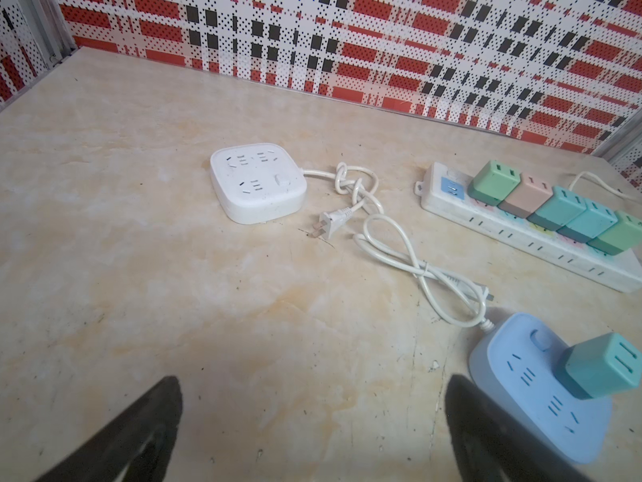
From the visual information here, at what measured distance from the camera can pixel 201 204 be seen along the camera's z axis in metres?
0.301

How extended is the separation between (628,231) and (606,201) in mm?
263

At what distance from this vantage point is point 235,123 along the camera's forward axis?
0.406 metres

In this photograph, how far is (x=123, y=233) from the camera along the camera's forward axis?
0.844ft

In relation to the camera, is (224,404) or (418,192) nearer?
(224,404)

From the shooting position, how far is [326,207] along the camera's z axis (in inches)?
13.67

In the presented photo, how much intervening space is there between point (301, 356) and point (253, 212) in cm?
14.3

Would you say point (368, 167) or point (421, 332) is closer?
point (421, 332)

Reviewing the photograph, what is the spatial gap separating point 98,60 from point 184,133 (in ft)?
0.741

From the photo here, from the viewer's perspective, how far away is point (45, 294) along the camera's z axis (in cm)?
21.0

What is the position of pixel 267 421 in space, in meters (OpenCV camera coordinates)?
(-0.040, 0.125, 0.200)

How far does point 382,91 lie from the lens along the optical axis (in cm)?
59.4

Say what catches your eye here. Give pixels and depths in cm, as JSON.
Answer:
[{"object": "long white power strip", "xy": [526, 244], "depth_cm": 37.8}, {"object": "blue square strip", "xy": [539, 413], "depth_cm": 22.5}, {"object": "single seated plug", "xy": [601, 372], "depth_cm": 21.8}, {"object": "white square strip", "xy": [257, 184], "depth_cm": 29.7}]

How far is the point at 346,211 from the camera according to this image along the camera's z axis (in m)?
0.318

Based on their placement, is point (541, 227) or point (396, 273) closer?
point (396, 273)

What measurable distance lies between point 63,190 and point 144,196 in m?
0.075

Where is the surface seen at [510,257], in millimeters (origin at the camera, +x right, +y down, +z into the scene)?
(256, 20, 377)

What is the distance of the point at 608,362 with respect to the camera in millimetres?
213
